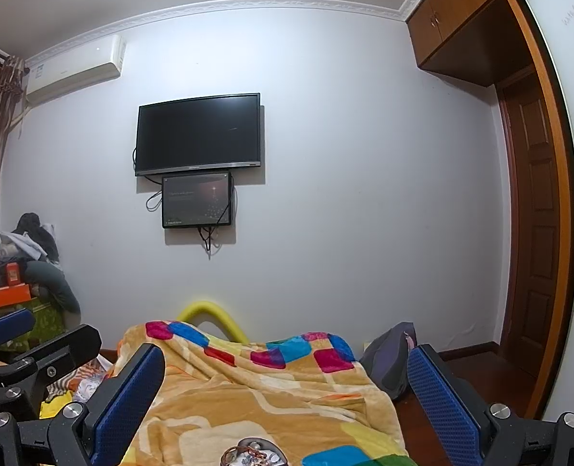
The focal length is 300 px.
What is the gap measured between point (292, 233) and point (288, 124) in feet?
2.05

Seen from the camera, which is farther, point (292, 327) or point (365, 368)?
point (292, 327)

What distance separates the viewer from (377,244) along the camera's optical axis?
65.20 inches

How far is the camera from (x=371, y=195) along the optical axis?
5.403ft

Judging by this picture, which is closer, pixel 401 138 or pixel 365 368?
pixel 365 368

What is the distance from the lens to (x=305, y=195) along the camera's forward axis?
1626 mm

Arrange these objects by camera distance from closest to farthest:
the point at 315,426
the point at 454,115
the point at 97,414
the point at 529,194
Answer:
the point at 97,414
the point at 315,426
the point at 529,194
the point at 454,115

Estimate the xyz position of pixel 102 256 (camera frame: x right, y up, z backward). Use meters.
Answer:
(-1.128, -0.119, -1.560)

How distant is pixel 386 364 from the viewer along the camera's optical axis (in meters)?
1.40

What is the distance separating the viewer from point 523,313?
1448 mm

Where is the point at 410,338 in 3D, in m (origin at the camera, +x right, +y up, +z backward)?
(0.673, -0.554, -1.427)

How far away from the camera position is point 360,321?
1.66m

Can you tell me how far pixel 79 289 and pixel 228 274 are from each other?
1.03 meters

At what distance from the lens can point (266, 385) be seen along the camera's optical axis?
0.73 meters

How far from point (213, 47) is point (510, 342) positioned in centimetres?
279.1

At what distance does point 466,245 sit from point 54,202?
107.57 inches

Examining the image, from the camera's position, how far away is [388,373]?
1357 millimetres

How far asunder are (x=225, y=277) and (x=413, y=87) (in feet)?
5.51

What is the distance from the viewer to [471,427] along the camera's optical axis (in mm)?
62

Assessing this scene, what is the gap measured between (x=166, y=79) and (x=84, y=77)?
2.048 ft

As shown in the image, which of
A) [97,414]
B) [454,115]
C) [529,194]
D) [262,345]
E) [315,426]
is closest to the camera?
[97,414]

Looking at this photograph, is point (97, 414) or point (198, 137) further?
point (198, 137)

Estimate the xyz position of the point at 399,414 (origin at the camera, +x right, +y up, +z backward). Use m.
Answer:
(0.590, -0.914, -1.236)
